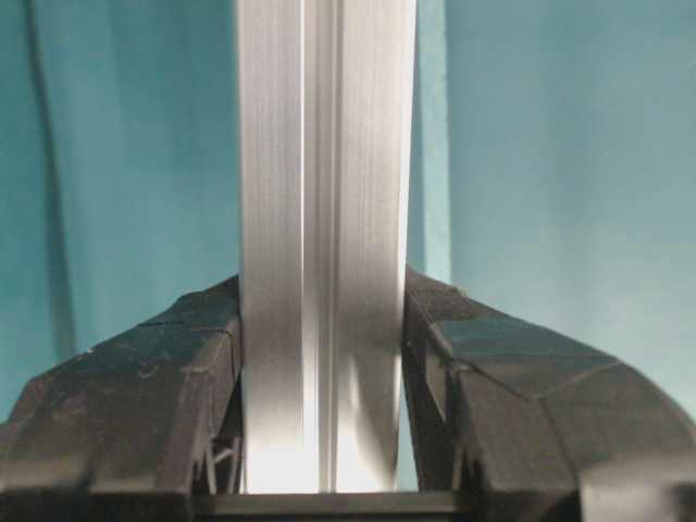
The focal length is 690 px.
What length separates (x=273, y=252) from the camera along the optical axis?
11.9 centimetres

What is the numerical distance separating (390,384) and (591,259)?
0.235 metres

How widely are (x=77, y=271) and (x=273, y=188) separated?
25.6 cm

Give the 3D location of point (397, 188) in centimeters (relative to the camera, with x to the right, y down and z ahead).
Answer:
(1.1, -1.2, 11.8)

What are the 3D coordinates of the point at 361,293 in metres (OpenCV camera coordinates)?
(0.005, 0.006, 0.122)

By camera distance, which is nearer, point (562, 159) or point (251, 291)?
point (251, 291)

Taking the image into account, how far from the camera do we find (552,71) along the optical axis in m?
0.309

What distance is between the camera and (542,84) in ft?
1.020

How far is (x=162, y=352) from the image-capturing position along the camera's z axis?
9.1cm

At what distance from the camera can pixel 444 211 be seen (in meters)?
0.328

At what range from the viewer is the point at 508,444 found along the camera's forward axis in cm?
6.8

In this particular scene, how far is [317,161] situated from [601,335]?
0.265m

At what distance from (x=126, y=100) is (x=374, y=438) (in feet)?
0.791

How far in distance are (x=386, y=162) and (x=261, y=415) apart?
51mm

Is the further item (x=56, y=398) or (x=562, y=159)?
(x=562, y=159)

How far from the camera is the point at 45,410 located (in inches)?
2.94

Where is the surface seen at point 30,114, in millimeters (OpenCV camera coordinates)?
(-143, -66, 323)

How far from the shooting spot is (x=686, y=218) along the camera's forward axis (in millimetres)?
323

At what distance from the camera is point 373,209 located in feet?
0.389

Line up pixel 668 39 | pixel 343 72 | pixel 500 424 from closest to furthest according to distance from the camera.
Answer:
pixel 500 424 → pixel 343 72 → pixel 668 39

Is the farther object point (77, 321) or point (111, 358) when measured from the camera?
point (77, 321)

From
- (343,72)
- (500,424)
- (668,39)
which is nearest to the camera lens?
(500,424)
